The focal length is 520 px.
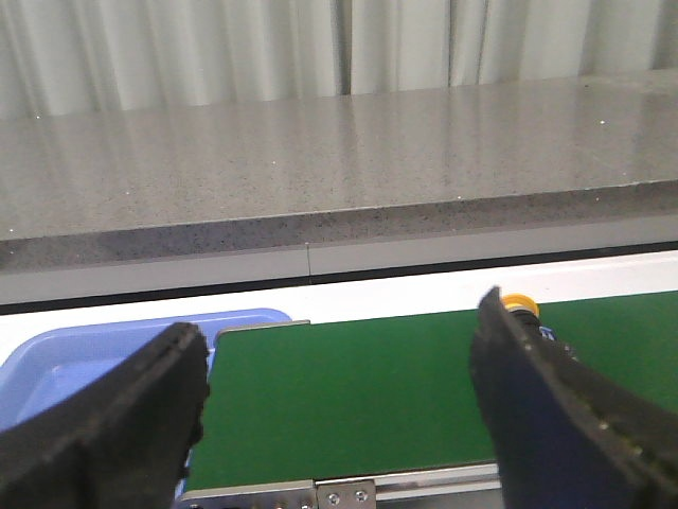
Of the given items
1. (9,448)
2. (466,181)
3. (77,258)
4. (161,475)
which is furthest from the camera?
(466,181)

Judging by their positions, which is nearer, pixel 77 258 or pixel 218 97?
pixel 77 258

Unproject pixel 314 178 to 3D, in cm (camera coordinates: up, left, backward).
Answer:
(6.8, 3.4, -67.8)

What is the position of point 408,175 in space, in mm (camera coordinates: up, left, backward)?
(72, -89, -677)

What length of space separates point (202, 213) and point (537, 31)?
0.899m

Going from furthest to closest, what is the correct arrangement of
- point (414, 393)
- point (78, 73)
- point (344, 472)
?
point (78, 73), point (414, 393), point (344, 472)

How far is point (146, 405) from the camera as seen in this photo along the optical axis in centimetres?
8.6

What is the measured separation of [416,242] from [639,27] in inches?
34.56

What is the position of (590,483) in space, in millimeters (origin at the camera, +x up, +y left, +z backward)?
(-34, -34, -71)

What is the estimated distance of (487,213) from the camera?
1.956 feet

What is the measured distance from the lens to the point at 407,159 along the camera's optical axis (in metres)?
0.736

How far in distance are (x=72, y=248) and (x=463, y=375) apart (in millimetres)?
439

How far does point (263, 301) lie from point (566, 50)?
924 millimetres

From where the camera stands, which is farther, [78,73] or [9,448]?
[78,73]

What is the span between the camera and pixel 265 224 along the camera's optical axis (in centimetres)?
57.9

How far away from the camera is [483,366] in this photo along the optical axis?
108 millimetres

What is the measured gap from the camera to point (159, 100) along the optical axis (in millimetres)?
1130

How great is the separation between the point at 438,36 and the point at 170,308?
31.74 inches

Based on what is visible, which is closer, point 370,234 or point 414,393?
point 414,393

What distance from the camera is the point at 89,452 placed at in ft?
0.235

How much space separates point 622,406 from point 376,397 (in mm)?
298

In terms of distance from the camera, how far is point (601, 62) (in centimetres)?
118.2

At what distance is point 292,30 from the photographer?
1087 millimetres
